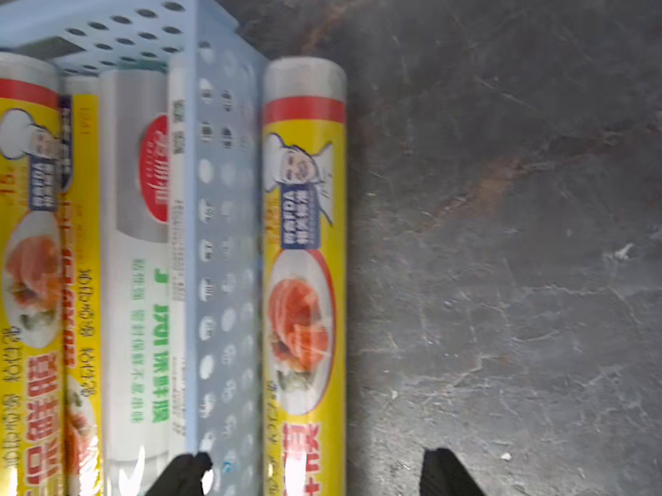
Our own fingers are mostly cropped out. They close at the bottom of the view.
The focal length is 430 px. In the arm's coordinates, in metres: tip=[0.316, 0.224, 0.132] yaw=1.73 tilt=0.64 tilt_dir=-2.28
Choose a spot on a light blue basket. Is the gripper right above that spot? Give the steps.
Light blue basket: at (132, 13)
Where the gripper would land: (421, 361)
Offset right in the picture ≈ -0.110 m
Offset up in the picture ≈ 0.144 m
Picture right, in the arm's axes = (cos(yaw), sin(yaw)) = (cos(1.73), sin(1.73)) = (-0.159, 0.987)
Picture up, in the arm's axes = (-sin(yaw), cos(yaw)) = (-0.987, -0.159)
Move = offset right × picture right + offset up × picture up = -0.110 × (-0.159, 0.987) + 0.144 × (-0.987, -0.159) = (-0.125, -0.131) m
Target = tip + move = (0.316, 0.224) + (-0.125, -0.131) = (0.191, 0.093) m
Distance to move = √((-0.125)² + (-0.131)²) = 0.181 m
Lined up (within 0.02 m)? 0.181 ≥ 0.02, so no
